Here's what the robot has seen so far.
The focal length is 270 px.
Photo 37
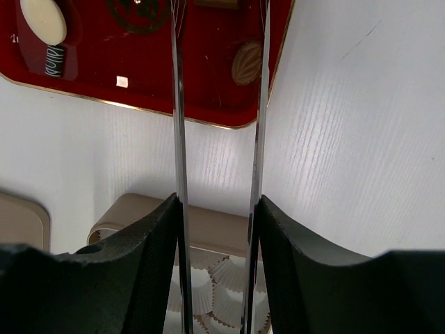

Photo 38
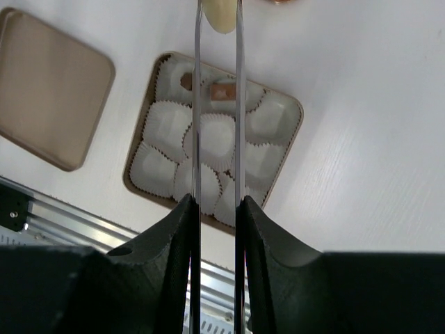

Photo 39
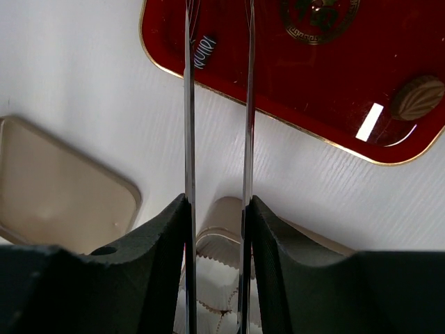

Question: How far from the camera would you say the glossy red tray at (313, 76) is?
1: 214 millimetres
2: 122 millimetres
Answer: 1

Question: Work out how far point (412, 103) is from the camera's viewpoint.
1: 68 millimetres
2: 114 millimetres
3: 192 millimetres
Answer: 3

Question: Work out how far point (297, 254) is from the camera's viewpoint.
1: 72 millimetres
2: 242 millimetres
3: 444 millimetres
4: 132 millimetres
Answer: 1

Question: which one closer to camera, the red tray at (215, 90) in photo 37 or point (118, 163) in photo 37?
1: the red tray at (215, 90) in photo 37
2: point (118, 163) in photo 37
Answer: 1

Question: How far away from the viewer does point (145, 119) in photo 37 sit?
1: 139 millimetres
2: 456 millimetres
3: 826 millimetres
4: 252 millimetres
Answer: 4

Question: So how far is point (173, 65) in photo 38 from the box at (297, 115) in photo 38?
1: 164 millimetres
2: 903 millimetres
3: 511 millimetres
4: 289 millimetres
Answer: 1

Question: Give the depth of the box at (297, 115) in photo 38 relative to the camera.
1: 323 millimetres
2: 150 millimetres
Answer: 1

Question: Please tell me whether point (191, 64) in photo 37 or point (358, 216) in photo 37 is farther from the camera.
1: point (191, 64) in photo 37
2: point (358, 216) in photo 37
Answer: 2

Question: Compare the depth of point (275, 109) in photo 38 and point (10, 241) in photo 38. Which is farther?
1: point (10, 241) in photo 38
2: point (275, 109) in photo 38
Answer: 1

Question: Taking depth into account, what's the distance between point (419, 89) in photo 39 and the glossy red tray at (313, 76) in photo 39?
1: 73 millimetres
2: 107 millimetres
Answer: 1

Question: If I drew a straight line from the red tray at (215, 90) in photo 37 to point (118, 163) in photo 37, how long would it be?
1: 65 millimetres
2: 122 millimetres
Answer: 2

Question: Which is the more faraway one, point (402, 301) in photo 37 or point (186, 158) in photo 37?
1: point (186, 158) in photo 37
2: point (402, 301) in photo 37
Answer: 1

